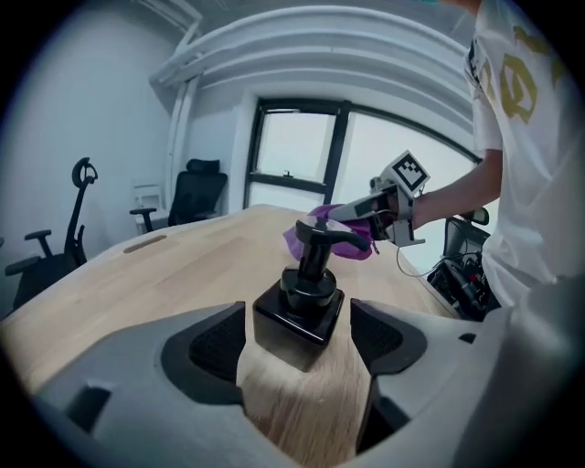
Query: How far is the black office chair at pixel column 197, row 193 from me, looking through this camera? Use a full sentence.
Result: Measured from the camera, the black office chair at pixel column 197, row 193 is 105 cm away.
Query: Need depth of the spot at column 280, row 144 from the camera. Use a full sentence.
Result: Relative to the camera, the spot at column 280, row 144 sits at a depth of 127 cm.
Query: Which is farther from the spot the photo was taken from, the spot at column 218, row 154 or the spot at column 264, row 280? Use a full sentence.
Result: Comparing the spot at column 264, row 280 and the spot at column 218, row 154, the more distant object is the spot at column 218, row 154.
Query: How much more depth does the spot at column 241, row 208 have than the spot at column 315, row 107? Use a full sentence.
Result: Subtracting the depth of the spot at column 315, row 107 from that of the spot at column 241, row 208 gives 42 cm.
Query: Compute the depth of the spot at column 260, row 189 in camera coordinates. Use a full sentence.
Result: The spot at column 260, row 189 is at a depth of 146 cm.
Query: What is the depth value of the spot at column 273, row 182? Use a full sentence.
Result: In this image, the depth of the spot at column 273, row 182 is roughly 138 cm.
